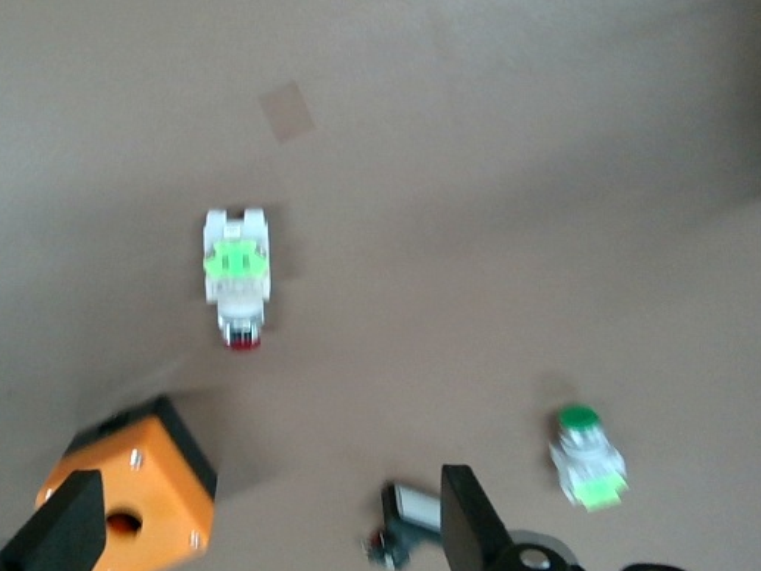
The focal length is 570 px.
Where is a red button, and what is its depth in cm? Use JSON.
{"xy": [237, 275], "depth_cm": 32.8}
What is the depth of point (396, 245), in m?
0.357
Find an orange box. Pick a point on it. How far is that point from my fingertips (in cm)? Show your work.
Where the fingertips would meet: pixel (276, 478), depth ~ 16.4 cm
Orange box: pixel (127, 492), depth ~ 32.0 cm
Ahead = object depth - fingertip depth = 32.0 - 16.4 = 15.6 cm
Right of the fingertips ~ -9.4 cm
Down from the fingertips ~ 6.8 cm
Total distance = sqrt(ahead**2 + right**2 + down**2) = sqrt(15.6**2 + (-9.4)**2 + 6.8**2) = 19.4 cm
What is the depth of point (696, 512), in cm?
42.8
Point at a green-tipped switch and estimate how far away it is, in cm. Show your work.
Location: (585, 455)
Edge pixels: (555, 467), (614, 446)
Apparent span = sqrt((614 - 555)**2 + (467 - 446)**2) = 63 px
Actual span ~ 4.2 cm
Depth = focal length * actual span / apparent span = 570 * 4.2 / 63 = 38.0 cm
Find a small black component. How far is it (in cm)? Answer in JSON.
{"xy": [414, 523], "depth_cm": 37.7}
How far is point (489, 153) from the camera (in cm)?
34.5
